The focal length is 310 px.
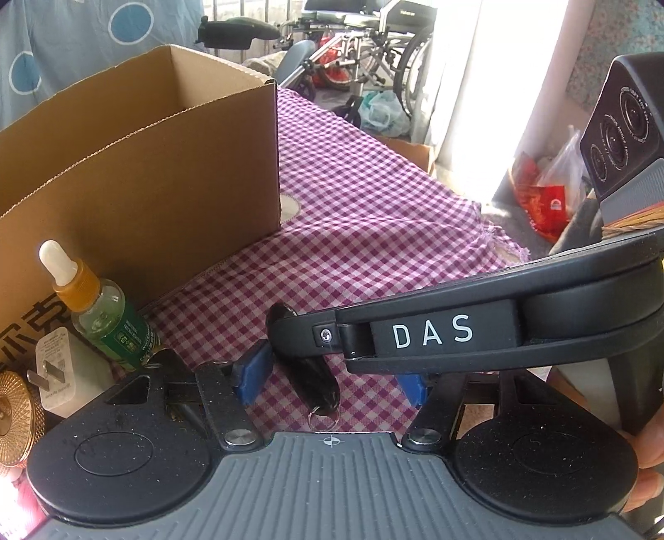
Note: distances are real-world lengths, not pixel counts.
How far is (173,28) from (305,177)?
136.2cm

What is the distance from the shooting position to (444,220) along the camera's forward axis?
23.0 cm

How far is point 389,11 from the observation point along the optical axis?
2.454ft

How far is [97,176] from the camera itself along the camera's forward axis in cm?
9.6

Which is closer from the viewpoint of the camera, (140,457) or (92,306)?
(140,457)

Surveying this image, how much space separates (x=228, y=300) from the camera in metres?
0.171

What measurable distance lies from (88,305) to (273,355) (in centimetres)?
8.6

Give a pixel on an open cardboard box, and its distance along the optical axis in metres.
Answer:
(157, 166), 0.116 metres

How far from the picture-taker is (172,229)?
0.473 ft

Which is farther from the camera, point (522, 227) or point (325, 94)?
point (325, 94)

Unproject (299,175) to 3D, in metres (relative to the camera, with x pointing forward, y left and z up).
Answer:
(0.245, 0.027, 0.080)

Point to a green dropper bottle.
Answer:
(111, 320)

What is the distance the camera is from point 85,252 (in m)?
0.113

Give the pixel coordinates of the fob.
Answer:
[315, 382]

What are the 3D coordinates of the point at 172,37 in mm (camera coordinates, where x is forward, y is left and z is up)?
(932, 700, 1031)

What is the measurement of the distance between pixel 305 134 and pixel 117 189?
217 mm

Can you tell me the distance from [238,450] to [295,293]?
0.123 m

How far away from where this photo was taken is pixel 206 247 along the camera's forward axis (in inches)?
6.70

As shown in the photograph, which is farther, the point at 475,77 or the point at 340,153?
the point at 475,77

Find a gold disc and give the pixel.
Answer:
(14, 420)

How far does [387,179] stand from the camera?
0.253 m

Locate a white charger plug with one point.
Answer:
[57,370]
